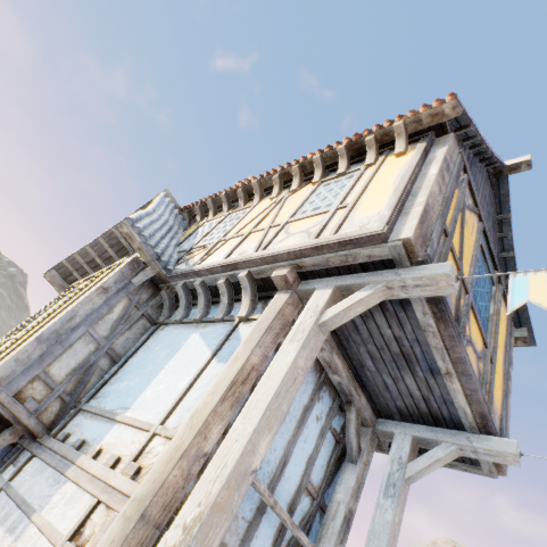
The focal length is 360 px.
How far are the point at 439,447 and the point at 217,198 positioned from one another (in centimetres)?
659

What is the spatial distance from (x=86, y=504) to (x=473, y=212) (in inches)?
255

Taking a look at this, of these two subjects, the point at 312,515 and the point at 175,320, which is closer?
the point at 312,515

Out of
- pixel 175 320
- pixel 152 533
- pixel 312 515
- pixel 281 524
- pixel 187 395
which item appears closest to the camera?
pixel 152 533

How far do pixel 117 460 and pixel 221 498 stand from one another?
5.54ft

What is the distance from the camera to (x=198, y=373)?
440cm

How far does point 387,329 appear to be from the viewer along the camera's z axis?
4.67 meters

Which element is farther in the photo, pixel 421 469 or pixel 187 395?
pixel 421 469

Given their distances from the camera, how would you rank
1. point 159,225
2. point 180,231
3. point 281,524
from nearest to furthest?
point 281,524
point 159,225
point 180,231

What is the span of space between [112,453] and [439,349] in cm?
388

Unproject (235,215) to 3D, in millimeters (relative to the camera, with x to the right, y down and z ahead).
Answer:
(-830, -1264, 7809)

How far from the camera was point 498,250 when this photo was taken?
25.8 ft

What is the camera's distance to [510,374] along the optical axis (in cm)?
649

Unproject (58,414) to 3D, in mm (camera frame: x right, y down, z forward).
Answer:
(-3135, 2048, 5119)

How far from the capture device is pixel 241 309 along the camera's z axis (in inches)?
200

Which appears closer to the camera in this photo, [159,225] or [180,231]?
[159,225]

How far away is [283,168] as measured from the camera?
7.37m

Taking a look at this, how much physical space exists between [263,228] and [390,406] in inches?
132

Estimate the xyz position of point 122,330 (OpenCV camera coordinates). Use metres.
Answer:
(-2.57, 0.95, 5.99)

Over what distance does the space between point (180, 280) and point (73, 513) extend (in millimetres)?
3598

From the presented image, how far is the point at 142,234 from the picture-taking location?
20.1 ft

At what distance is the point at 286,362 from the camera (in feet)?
11.7

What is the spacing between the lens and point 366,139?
619 cm
